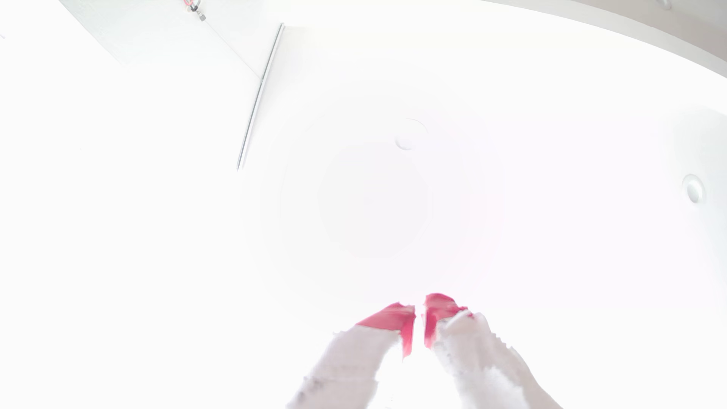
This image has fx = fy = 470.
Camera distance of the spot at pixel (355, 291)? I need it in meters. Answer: 0.329 meters, roughly.
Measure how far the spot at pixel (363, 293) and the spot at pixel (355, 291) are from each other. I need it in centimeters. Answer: About 0.6 centimeters.
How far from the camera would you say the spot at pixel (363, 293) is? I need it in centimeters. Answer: I'd estimate 32.9 centimeters.
